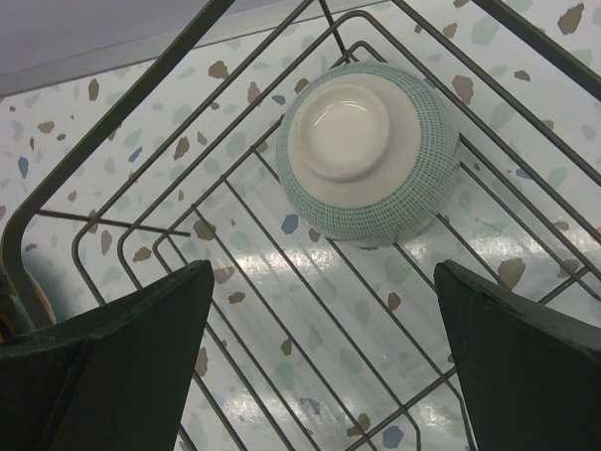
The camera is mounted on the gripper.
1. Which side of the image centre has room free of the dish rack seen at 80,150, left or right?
right
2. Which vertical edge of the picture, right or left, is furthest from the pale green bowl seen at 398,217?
left
